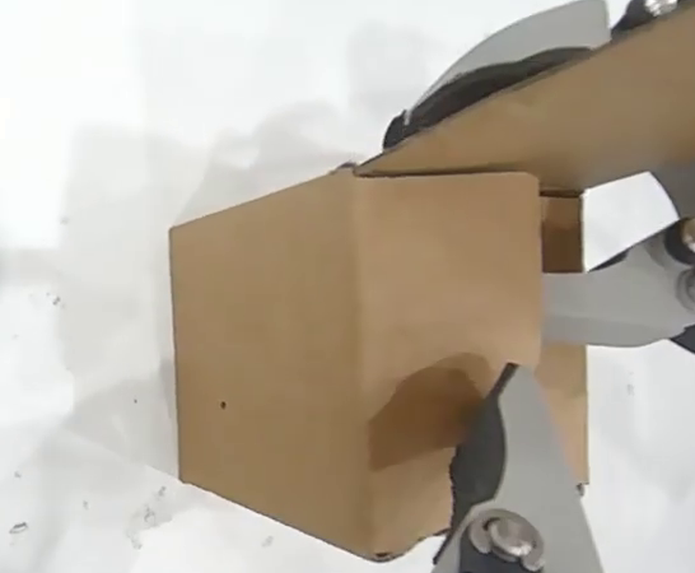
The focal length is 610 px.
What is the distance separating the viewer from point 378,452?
123 millimetres

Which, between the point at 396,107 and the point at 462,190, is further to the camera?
the point at 396,107

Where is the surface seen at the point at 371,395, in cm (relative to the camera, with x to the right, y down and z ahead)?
(0.5, 2.1, 12.3)

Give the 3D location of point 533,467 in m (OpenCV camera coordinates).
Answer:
(0.028, 0.028, 0.102)

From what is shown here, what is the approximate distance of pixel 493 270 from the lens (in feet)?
0.46

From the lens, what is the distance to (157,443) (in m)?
0.18

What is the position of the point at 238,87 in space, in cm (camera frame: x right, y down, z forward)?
(-3.5, -6.6, 20.6)

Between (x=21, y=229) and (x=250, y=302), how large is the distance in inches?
2.63

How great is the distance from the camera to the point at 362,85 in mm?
247

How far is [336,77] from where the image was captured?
0.24 meters

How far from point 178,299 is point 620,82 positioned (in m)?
0.12

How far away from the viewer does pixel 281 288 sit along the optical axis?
139 millimetres

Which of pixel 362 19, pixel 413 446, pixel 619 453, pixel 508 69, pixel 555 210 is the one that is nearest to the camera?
pixel 413 446

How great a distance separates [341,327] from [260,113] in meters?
0.11

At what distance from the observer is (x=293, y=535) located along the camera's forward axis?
0.688ft

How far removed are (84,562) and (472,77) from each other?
159 millimetres

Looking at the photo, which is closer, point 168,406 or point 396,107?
point 168,406

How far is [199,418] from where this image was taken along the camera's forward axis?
16.9cm

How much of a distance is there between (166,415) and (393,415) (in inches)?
3.28

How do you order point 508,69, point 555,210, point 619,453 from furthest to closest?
1. point 619,453
2. point 555,210
3. point 508,69

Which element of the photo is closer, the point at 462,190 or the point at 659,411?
the point at 462,190

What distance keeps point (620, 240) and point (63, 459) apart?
31.7cm

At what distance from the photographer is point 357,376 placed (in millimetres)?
123
